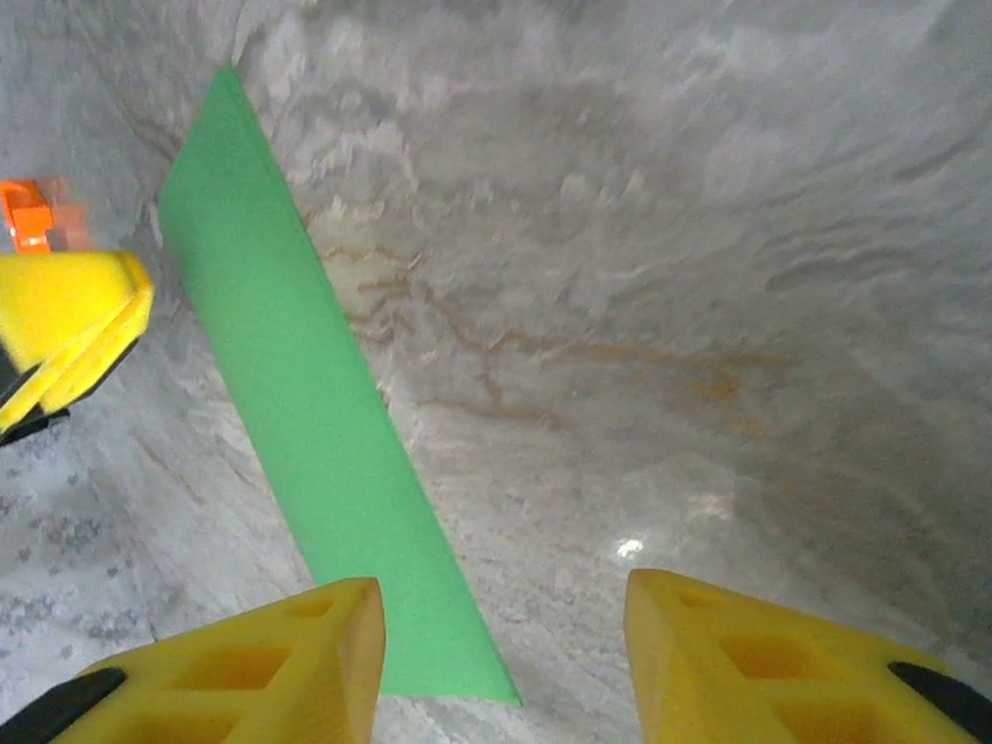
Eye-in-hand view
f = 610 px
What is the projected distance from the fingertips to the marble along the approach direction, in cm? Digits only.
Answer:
2.3
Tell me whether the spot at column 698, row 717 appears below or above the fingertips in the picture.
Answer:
below
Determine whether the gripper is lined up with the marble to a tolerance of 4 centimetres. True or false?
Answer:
false
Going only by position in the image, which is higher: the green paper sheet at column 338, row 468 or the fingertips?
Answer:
the green paper sheet at column 338, row 468
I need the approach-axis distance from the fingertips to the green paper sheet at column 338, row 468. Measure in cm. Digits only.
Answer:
9.5
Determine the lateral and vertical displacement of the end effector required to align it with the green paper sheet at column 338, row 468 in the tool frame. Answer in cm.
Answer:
5.2 to the left / 4.0 down
